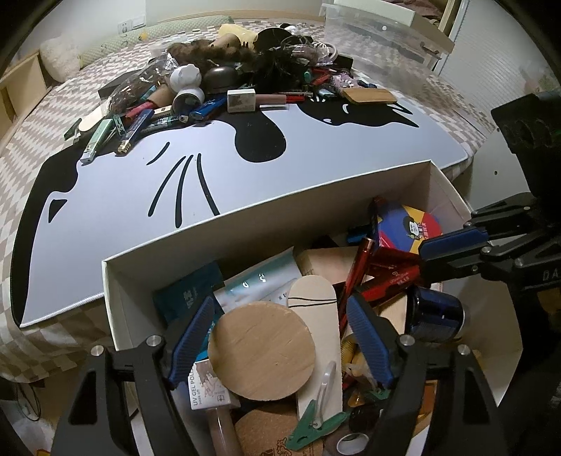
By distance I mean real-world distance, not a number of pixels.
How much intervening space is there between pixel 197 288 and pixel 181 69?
28.7 centimetres

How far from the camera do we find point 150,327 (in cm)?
12.9

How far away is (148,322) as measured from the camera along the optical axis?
0.13 m

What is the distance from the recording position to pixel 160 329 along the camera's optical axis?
5.66 inches

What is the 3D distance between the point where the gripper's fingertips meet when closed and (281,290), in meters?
0.02

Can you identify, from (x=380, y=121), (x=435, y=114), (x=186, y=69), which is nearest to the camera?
(x=186, y=69)

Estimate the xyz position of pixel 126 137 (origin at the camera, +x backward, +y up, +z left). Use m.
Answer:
(-0.203, 0.133, 0.196)

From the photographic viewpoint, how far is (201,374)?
0.13 metres

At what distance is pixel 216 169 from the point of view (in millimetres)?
191

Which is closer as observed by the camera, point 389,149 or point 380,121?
point 389,149

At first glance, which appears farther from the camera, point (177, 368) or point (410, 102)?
point (410, 102)

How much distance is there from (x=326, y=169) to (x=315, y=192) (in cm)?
8.0

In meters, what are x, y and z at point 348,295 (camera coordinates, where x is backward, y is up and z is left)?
(-0.154, -0.041, -0.053)

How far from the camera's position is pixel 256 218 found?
0.14 m

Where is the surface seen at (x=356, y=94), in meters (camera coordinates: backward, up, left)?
(-0.310, 0.269, -0.143)

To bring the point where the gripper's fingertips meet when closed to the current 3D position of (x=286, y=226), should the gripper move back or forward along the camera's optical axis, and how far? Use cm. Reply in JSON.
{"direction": "forward", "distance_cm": 3.0}

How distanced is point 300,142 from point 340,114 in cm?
12.1

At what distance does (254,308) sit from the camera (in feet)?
0.40

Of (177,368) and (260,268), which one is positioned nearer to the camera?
(177,368)

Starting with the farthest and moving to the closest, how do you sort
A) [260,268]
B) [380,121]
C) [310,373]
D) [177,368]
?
[380,121] > [260,268] > [310,373] > [177,368]

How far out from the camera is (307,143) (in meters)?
0.23

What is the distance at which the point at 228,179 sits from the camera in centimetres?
18.6

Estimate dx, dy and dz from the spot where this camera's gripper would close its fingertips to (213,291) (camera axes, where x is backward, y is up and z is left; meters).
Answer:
(-0.003, 0.002, 0.042)

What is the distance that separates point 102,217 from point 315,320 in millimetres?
207

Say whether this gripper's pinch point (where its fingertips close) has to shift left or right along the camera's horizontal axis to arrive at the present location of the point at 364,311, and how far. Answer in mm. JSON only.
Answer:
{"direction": "right", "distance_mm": 41}

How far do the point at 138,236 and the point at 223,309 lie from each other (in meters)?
0.09

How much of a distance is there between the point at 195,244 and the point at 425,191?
240 millimetres
